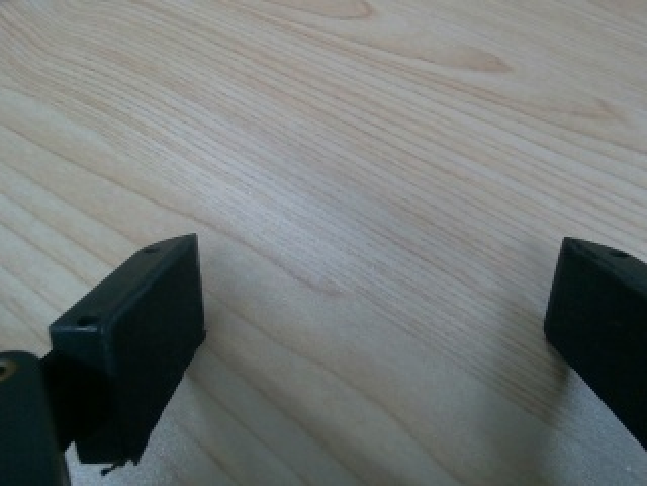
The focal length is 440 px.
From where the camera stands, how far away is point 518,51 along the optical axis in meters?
0.14

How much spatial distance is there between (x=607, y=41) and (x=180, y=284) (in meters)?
0.16

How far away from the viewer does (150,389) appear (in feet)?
0.22

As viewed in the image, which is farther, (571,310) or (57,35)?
(57,35)

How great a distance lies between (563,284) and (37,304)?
0.12 m

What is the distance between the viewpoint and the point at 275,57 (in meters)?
0.14

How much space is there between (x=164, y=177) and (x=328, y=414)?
0.249 ft

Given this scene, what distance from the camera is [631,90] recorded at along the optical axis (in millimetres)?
134

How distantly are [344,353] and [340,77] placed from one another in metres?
0.09

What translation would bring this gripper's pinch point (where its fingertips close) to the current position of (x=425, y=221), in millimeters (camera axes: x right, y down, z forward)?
(16, -12, 1)

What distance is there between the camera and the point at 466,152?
0.12 metres

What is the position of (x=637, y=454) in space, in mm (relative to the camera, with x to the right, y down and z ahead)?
(64, 43, 88)

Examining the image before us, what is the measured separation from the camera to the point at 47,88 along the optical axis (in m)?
0.14

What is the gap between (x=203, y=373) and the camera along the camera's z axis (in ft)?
0.32

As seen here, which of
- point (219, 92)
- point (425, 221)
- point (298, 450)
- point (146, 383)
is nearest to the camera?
point (146, 383)

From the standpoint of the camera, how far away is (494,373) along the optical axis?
3.77 inches

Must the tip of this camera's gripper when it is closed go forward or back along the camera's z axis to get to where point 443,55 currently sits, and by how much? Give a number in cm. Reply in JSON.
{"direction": "forward", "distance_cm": 3.0}

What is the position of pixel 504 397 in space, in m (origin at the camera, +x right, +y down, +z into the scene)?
(0.039, 0.033, 0.093)

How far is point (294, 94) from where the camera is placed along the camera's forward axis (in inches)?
5.32

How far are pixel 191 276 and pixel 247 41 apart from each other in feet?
0.32

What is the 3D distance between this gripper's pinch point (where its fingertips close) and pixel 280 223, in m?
0.03

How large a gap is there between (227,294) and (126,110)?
2.75 inches

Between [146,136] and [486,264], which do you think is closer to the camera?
[486,264]

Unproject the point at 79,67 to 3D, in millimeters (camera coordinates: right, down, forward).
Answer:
(-79, -57, 142)

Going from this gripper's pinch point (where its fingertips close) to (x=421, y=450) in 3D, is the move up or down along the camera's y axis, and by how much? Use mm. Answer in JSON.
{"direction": "down", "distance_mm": 36}

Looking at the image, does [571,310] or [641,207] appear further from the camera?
[641,207]

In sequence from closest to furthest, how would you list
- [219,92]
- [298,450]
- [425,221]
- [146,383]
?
[146,383] → [298,450] → [425,221] → [219,92]
